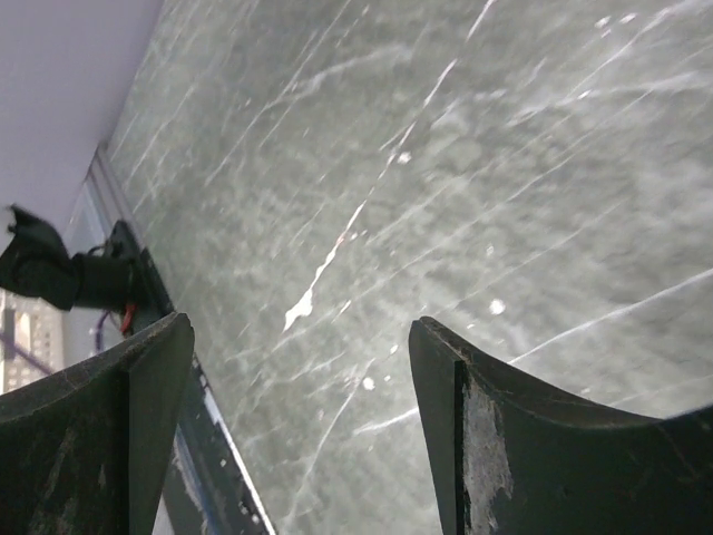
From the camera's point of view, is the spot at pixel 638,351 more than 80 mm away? yep
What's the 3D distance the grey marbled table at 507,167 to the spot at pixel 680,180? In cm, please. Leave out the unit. 8
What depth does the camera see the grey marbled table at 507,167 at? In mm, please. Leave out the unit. 259
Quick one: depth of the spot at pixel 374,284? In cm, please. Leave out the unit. 31
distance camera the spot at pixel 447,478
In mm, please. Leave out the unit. 106
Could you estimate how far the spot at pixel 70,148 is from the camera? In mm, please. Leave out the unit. 689
